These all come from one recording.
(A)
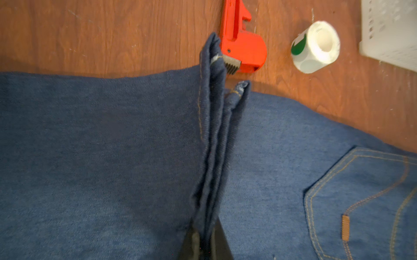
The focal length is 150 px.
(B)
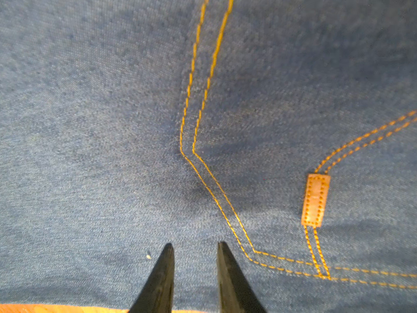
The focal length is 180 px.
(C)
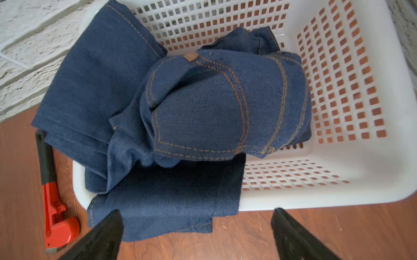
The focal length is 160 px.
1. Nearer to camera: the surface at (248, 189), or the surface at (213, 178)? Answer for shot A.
The surface at (213, 178).
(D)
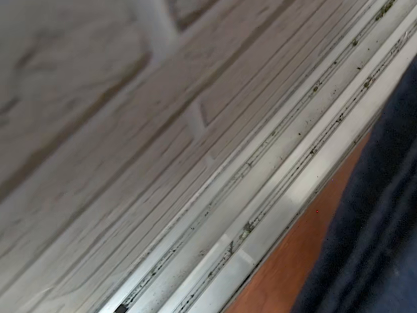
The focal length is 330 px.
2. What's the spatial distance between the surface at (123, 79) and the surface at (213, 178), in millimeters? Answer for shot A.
127 mm.
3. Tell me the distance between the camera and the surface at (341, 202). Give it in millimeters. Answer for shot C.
146 mm.
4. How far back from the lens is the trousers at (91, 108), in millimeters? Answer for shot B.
91 mm.
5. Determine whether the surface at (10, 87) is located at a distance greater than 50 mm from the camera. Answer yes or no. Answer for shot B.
Yes.
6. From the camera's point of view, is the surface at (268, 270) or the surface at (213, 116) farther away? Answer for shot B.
The surface at (268, 270).
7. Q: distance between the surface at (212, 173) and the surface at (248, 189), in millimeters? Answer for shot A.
80 mm.
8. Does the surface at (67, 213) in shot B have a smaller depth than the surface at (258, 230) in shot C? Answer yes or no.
Yes.
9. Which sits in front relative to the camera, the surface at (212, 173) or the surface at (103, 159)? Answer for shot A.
The surface at (212, 173).
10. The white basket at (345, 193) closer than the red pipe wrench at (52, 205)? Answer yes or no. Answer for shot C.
Yes.
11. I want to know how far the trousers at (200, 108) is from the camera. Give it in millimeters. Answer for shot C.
124 mm.
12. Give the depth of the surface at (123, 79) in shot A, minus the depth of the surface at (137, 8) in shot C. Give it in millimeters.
-63 mm.
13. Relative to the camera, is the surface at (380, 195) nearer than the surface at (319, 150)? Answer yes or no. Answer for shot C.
Yes.
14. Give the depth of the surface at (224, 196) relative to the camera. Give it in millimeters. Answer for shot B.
111 mm.
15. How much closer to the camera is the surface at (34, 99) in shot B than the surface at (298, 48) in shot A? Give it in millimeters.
110 mm.
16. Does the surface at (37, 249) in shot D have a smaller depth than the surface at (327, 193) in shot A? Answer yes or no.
Yes.
